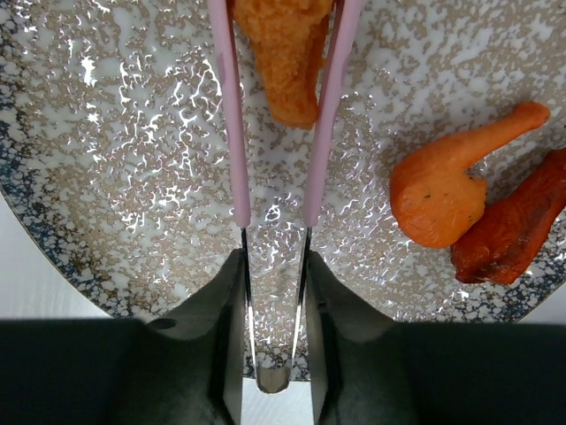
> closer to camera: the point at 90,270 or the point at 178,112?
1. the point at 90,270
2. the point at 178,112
2. the point at 178,112
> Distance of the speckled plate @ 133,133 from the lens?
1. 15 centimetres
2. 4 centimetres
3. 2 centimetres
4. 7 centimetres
1. 15 centimetres
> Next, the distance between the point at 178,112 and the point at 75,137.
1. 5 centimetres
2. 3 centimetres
1. 5 centimetres
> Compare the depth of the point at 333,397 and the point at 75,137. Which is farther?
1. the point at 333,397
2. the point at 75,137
2. the point at 75,137
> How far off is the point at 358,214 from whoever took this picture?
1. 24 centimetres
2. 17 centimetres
2. 17 centimetres
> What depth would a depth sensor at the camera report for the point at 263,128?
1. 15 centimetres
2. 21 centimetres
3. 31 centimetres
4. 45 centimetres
1. 15 centimetres
